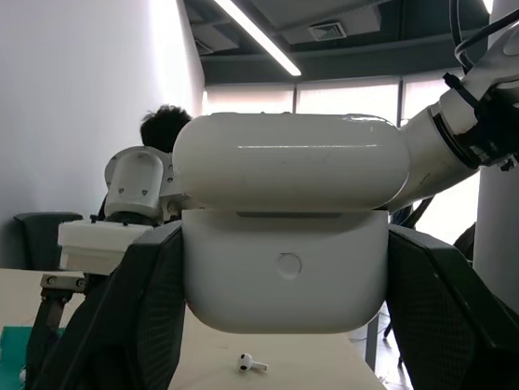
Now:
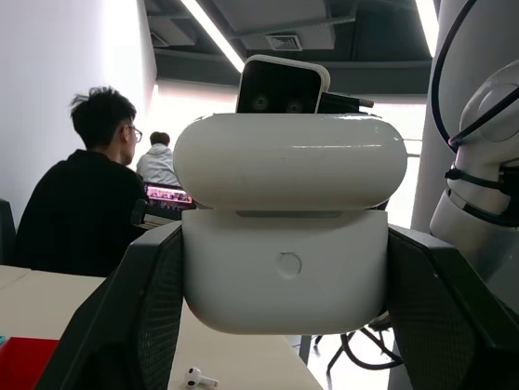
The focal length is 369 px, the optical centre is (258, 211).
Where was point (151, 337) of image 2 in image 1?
on the gripper
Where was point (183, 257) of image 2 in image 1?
on the gripper
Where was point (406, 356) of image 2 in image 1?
on the gripper
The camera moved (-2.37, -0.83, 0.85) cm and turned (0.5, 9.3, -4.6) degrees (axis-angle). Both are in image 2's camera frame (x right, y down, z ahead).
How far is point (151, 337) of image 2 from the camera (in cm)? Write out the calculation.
Same point in image 1: it moves with the camera, so can't triangulate
Estimated depth ≈ 6.6 cm
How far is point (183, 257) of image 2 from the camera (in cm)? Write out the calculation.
Same point in image 1: it moves with the camera, so can't triangulate
Estimated depth ≈ 9.1 cm
